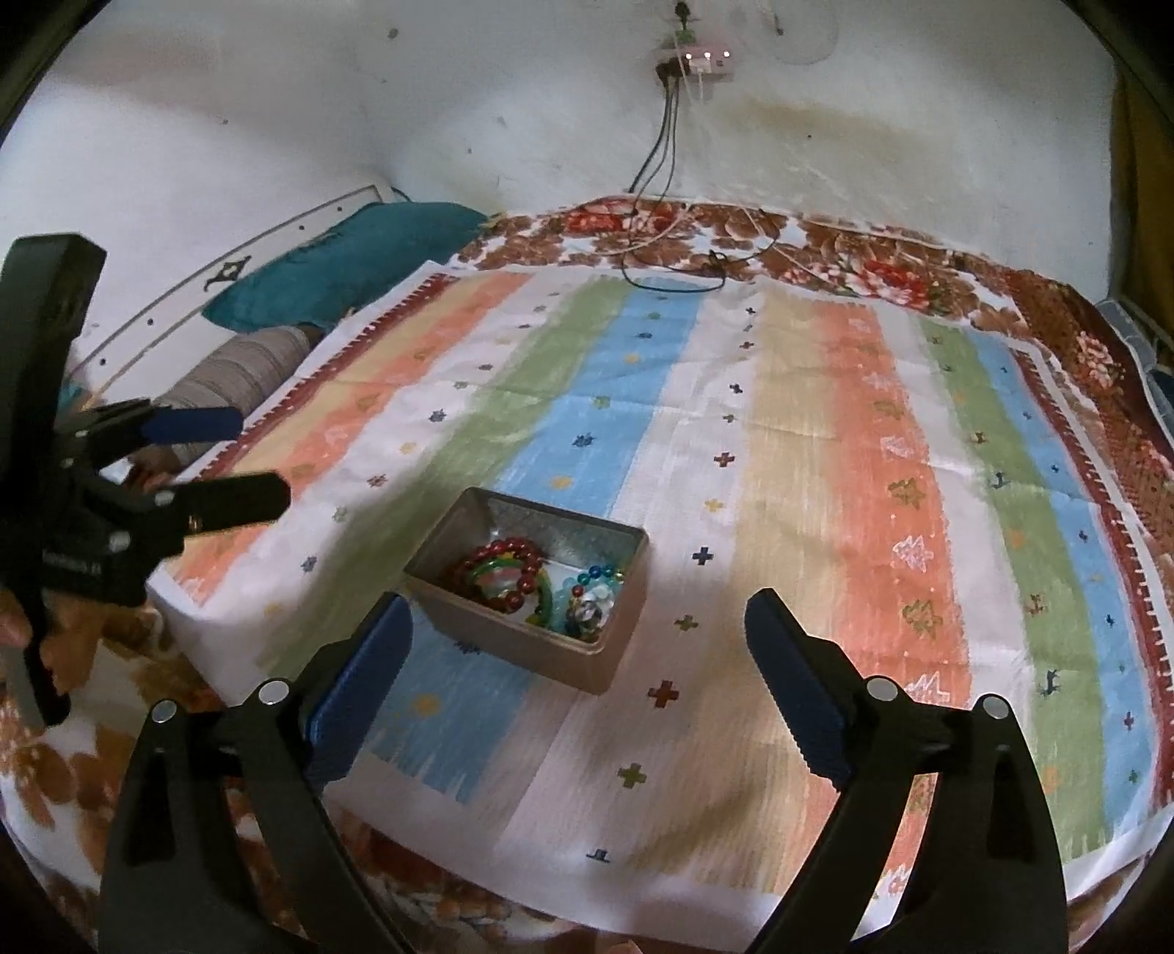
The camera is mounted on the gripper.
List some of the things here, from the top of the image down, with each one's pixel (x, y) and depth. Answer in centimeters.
1. teal pillow: [356, 262]; 80.1 cm
2. brown plastic container: [478, 516]; 34.6 cm
3. red bead bracelet: [522, 554]; 33.9 cm
4. green bangle: [541, 617]; 31.4 cm

